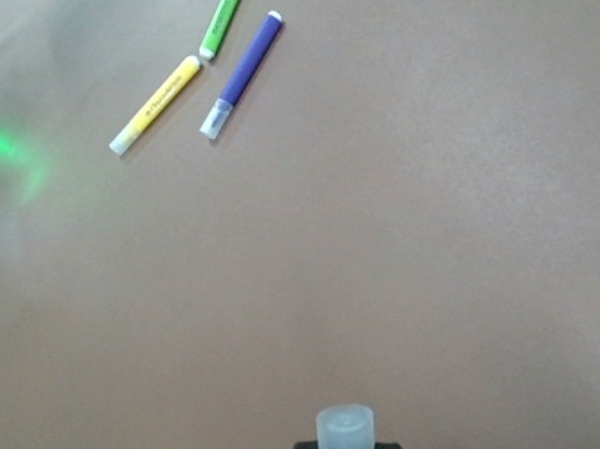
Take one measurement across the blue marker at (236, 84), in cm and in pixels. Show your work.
Physical span ≈ 13.0 cm
Edges: (207, 135), (278, 14)
Apparent span = sqrt((278 - 207)^2 + (135 - 14)^2) = 140 px
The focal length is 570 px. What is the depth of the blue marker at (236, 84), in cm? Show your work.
Depth = focal length * physical span / apparent span = 570 * 13.0 / 140 = 52.9 cm
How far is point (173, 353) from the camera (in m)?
0.441
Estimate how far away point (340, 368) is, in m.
0.351
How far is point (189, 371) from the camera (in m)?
0.422
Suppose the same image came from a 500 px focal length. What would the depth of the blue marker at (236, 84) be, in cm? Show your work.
Depth = focal length * physical span / apparent span = 500 * 13.0 / 140 = 46.4 cm
